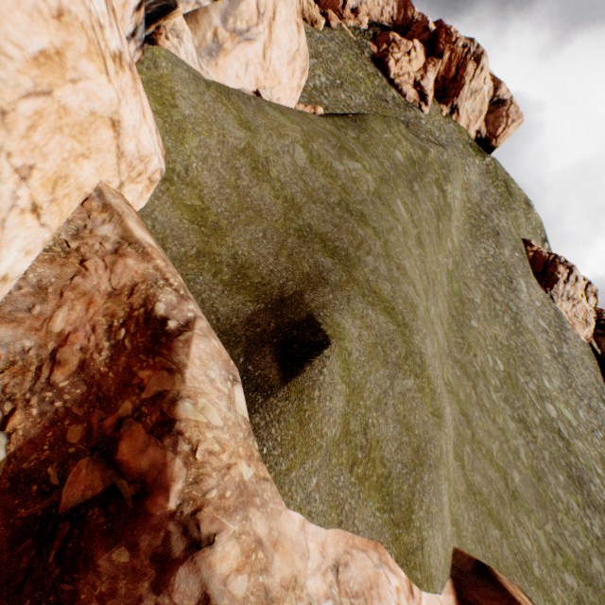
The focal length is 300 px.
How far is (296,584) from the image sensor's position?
15.8 feet

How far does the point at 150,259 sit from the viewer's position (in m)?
6.10

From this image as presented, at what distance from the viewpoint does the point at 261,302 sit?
8227 millimetres

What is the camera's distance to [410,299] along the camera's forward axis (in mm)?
11609

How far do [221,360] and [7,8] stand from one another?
561 cm

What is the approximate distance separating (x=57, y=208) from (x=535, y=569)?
20086 mm

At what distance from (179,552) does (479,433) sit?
53.7 ft

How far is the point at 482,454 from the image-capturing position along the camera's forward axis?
48.1 feet

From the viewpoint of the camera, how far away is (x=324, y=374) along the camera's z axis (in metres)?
6.90

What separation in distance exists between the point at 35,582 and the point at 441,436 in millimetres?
9999

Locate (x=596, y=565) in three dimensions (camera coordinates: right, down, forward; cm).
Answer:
(1468, 1316, 1512)

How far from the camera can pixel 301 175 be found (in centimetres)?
1254

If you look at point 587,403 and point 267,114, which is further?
point 587,403

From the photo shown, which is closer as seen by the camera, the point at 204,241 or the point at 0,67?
the point at 0,67

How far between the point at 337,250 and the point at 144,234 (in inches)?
257

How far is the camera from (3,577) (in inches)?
152

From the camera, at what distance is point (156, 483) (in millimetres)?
4016

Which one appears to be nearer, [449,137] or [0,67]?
[0,67]

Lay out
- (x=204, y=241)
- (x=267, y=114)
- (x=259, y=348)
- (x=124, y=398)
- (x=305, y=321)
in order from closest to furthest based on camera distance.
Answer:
(x=124, y=398)
(x=259, y=348)
(x=305, y=321)
(x=204, y=241)
(x=267, y=114)

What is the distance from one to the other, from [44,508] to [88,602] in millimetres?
1472

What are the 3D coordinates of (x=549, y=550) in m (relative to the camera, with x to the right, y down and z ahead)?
(11.39, 11.43, 13.94)

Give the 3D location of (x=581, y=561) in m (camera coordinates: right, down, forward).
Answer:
(13.61, 12.65, 14.74)

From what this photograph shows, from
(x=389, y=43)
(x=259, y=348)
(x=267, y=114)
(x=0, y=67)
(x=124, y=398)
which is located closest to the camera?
(x=0, y=67)
